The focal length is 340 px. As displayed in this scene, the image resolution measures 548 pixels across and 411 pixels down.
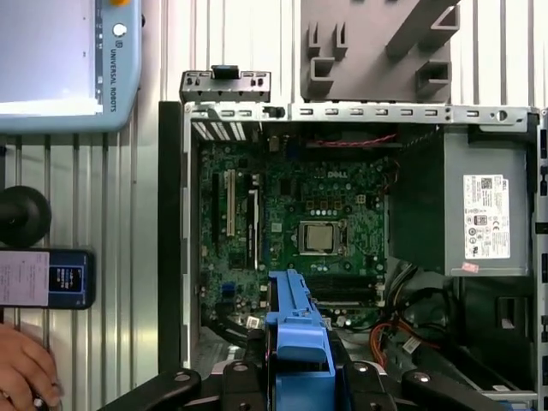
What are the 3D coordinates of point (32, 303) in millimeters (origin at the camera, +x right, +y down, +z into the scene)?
(-321, 124, 444)

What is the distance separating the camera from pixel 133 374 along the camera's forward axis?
1.501 ft

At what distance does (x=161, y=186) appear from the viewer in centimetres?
28.9

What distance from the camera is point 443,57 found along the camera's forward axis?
0.465 meters

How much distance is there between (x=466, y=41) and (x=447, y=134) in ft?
0.853

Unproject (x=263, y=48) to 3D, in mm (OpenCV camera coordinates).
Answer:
(-15, -225, 468)

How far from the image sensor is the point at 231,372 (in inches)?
4.16

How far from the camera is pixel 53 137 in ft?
1.505

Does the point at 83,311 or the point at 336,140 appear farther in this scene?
the point at 83,311

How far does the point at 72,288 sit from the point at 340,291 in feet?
1.157

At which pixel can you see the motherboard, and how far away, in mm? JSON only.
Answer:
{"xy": [291, 223], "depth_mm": 445}

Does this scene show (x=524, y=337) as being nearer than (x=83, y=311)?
Yes

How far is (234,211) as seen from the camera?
1.419ft

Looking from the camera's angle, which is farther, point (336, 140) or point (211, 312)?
point (211, 312)

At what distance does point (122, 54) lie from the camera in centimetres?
42.1

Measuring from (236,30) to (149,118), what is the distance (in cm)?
17.3

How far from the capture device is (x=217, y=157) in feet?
1.463

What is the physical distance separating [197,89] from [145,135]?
168mm
